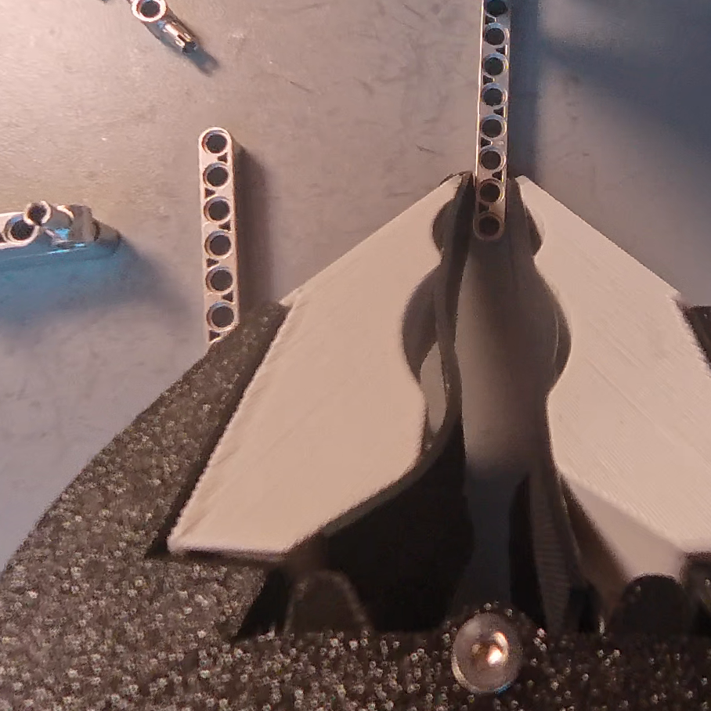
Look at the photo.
the spot at pixel 361,535 distance to camera = 7 centimetres.
the spot at pixel 238,207 distance to camera = 16 centimetres.
the spot at pixel 487,207 distance to camera = 14 centimetres.
the spot at pixel 108,84 distance to camera = 16 centimetres.
